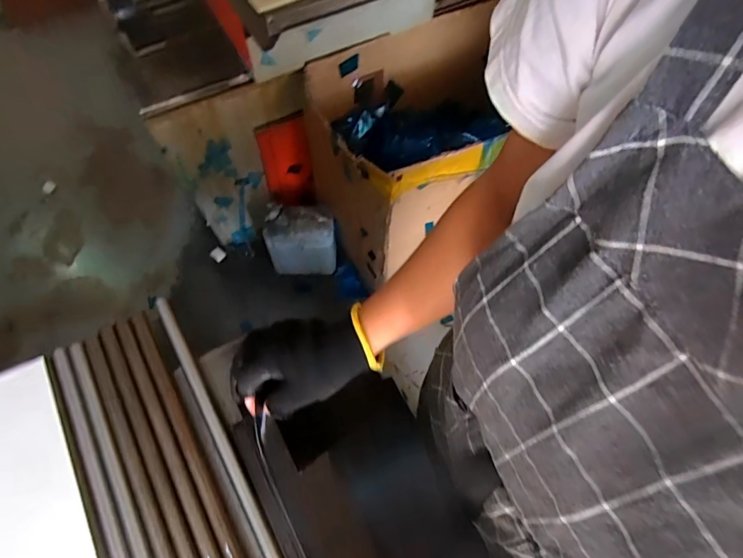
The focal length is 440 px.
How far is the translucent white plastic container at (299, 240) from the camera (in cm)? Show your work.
Endpoints: (263, 240), (336, 240)
True size: about 23.4 cm
Size in pixels = 336 - 263 = 73 px
Depth = focal length * true size / size in pixels = 440 * 23.4 / 73 = 141.0 cm
